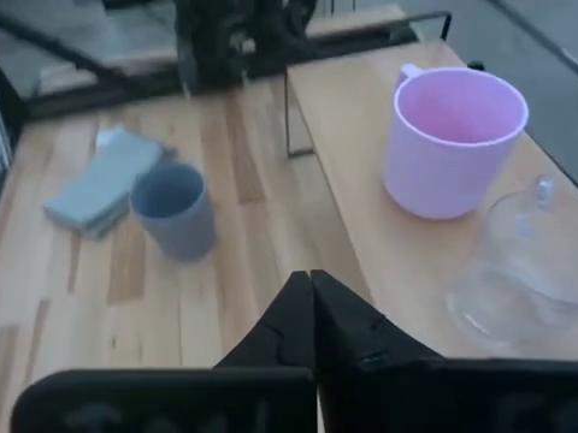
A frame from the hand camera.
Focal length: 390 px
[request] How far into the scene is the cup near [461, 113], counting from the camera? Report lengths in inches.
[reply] 12.0 in.
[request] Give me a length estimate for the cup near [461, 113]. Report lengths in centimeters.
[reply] 11.3 cm.
